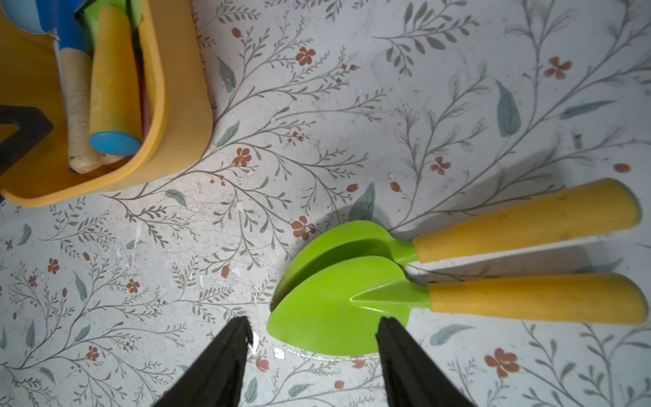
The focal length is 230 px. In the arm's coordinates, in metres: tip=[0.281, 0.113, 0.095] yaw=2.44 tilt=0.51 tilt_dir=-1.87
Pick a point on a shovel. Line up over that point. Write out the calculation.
Shovel: at (550, 214)
Where the gripper would land: (337, 276)
Error right in the picture ≈ 0.118 m
Error up in the picture ≈ 0.043 m
Picture right, in the arm's axes = (cos(yaw), sin(yaw)) = (cos(2.44), sin(2.44)) = (-0.764, 0.645)
Picture up, in the arm's axes = (-sin(yaw), cos(yaw)) = (-0.645, -0.764)
Move = error right * picture right + error up * picture up = 0.118 * (-0.764, 0.645) + 0.043 * (-0.645, -0.764) = (-0.118, 0.043) m
Target = tip + move = (0.281, 0.113) + (-0.118, 0.043) = (0.163, 0.156) m
Distance to move = sqrt((-0.118)^2 + 0.043^2) = 0.126 m
Lined up before moving (within 0.02 m)? 0.126 >= 0.02, so no
